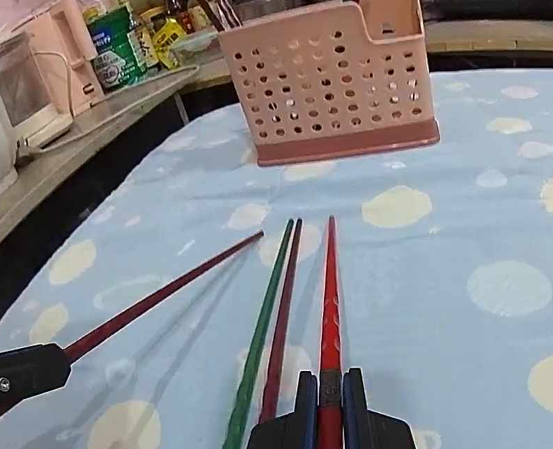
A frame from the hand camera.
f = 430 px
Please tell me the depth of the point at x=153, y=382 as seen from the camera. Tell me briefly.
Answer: In camera coordinates, the point at x=153, y=382 has a depth of 9.5in.
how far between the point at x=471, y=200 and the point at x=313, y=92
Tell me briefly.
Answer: As the crow flies, the point at x=471, y=200 to the point at x=313, y=92 is 6.9in.
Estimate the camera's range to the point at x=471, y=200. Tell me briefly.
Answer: The estimated depth of the point at x=471, y=200 from the camera is 11.5in.
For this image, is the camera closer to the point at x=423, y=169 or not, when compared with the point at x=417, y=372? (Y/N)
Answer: N
